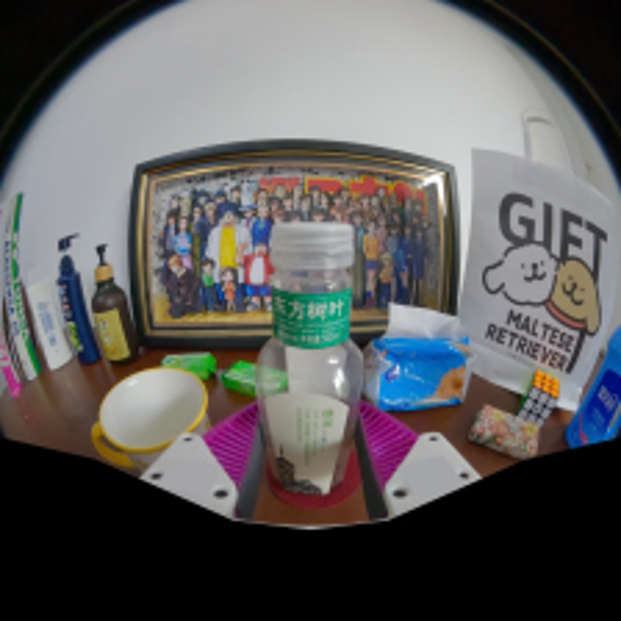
Can you estimate how wide the green label @ column 300, row 320 actually is in centimeters?
Roughly 3.2 cm

Depth to the mug, please. In centimeters, please.
Roughly 17.0 cm

how far away is the green label @ column 300, row 320 from the camera in this shot
In centimeters, please.
Roughly 10.1 cm

